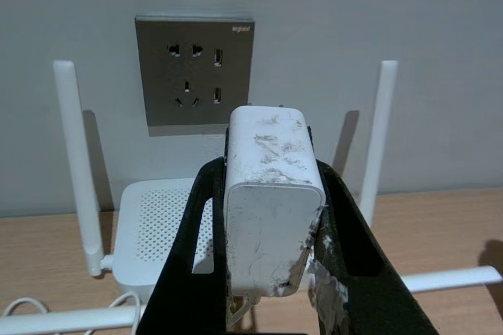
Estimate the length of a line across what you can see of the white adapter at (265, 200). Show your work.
Physical span ~ 2.8 cm
Edges: (224, 200), (324, 202)
Apparent span = sqrt((324 - 224)**2 + (202 - 200)**2) = 100 px
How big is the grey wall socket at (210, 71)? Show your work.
Physical span ~ 8.4 cm
Edges: (141, 71), (249, 71)
Apparent span = 249 - 141 = 108 px
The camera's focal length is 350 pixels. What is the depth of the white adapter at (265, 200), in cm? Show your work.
Distance = focal length * physical span / apparent span = 350 * 2.8 / 100 = 9.8 cm
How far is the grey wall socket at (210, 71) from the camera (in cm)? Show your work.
Distance = focal length * physical span / apparent span = 350 * 8.4 / 108 = 27.2 cm
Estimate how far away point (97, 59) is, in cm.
25.7
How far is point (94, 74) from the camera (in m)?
0.264
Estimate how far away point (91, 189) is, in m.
0.254
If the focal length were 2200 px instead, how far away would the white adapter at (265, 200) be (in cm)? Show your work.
Distance = focal length * physical span / apparent span = 2200 * 2.8 / 100 = 61.6 cm
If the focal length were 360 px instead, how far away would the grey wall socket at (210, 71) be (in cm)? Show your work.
Distance = focal length * physical span / apparent span = 360 * 8.4 / 108 = 28.0 cm
